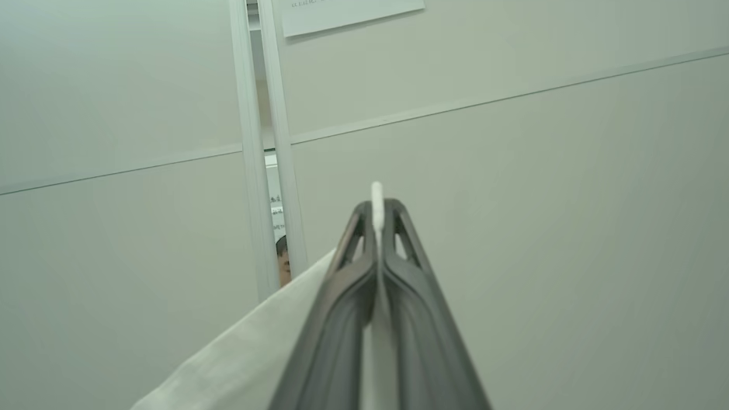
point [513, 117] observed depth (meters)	0.82
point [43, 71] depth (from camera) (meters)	0.86
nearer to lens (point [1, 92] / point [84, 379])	point [84, 379]
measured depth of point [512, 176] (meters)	0.78
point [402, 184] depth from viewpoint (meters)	0.78
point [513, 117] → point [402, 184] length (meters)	0.29
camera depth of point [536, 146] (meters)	0.79
